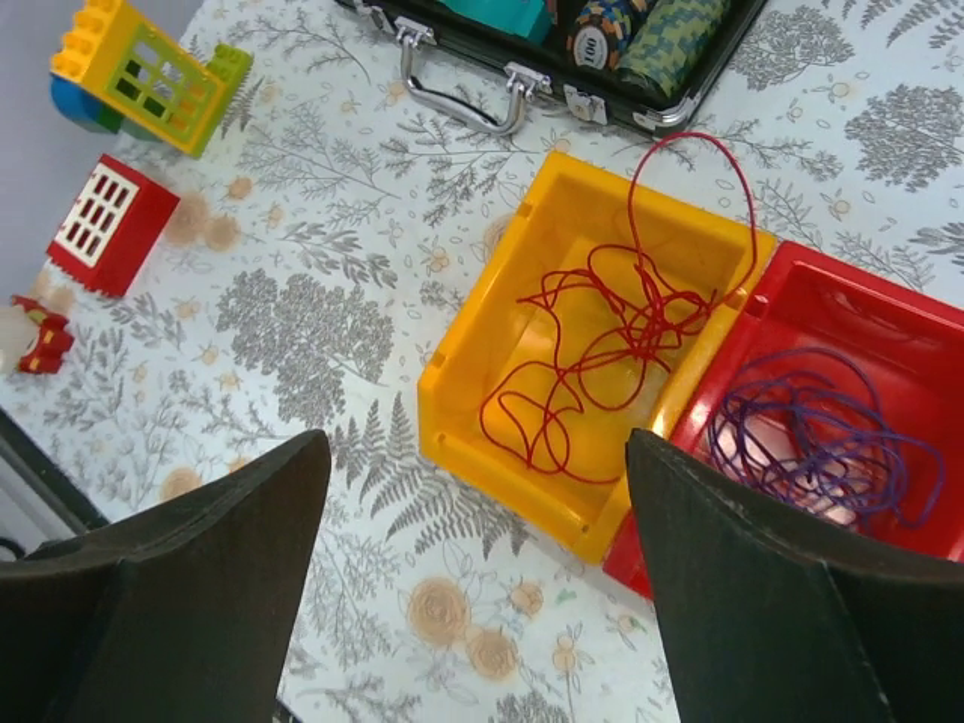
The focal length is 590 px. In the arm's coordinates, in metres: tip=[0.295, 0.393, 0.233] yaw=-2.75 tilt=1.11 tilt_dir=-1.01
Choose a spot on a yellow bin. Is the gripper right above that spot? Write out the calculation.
Yellow bin: at (570, 214)
Spot straight below the gripper: (593, 472)
Gap right in the image ≈ -0.003 m
Gap up in the image ≈ 0.143 m
Image right, in the arm's axes = (cos(yaw), sin(yaw)) = (cos(-2.75), sin(-2.75)) = (-0.924, -0.382)
Image up, in the arm's axes = (-sin(yaw), cos(yaw)) = (0.382, -0.924)
Move = gap right * image right + gap up * image up = -0.003 * (-0.924, -0.382) + 0.143 * (0.382, -0.924) = (0.057, -0.131) m
Goal = tip + move = (0.295, 0.393) + (0.057, -0.131) = (0.352, 0.262) m
Length of the move = sqrt(0.057^2 + (-0.131)^2) = 0.143 m
Lined up (within 0.02 m)? 0.143 >= 0.02, so no
